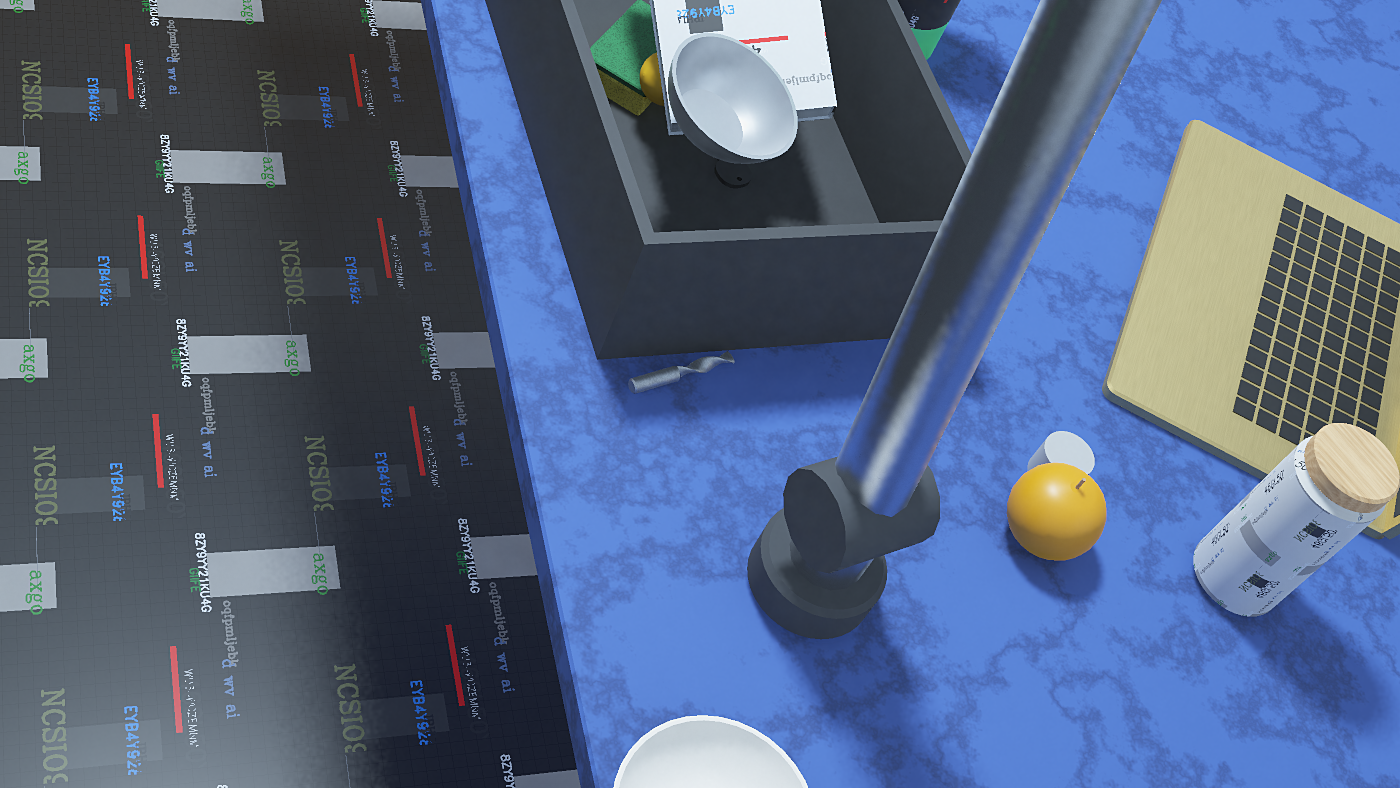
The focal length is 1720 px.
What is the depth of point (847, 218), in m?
1.274
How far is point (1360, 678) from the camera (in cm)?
116.6
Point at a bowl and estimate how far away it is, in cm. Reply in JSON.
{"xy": [730, 100], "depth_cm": 119.0}
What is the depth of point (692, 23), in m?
1.201
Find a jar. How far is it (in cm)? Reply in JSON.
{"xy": [1296, 519], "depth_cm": 108.0}
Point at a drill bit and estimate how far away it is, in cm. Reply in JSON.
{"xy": [676, 373], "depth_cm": 113.3}
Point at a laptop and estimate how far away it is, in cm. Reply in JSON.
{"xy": [1262, 312], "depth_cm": 133.3}
